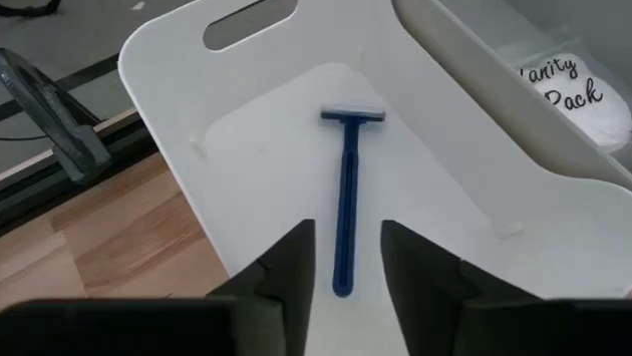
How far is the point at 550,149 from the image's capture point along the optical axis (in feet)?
0.460

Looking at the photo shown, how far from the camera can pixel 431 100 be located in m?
0.186

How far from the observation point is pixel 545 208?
0.153 meters

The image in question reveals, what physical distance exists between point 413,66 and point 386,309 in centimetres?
13.6

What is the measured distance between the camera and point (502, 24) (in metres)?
0.244

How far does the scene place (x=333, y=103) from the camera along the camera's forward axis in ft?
0.717

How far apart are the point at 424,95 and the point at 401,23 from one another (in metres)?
0.042

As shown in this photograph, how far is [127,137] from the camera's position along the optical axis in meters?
0.198

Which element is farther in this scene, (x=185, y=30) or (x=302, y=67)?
(x=302, y=67)

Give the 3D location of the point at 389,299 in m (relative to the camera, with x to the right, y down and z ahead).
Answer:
(0.040, 0.066, 0.174)

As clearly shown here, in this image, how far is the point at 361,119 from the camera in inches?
8.10

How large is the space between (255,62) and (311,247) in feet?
0.473

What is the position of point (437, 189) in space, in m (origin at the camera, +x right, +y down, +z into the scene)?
(0.074, 0.007, 0.196)

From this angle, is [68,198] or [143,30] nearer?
[143,30]

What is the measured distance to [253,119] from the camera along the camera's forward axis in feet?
0.702

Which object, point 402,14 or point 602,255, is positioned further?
point 402,14

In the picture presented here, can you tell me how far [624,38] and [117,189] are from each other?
1.104 ft

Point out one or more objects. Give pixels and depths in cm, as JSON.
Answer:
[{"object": "dark blue razor", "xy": [346, 198], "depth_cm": 18.7}]
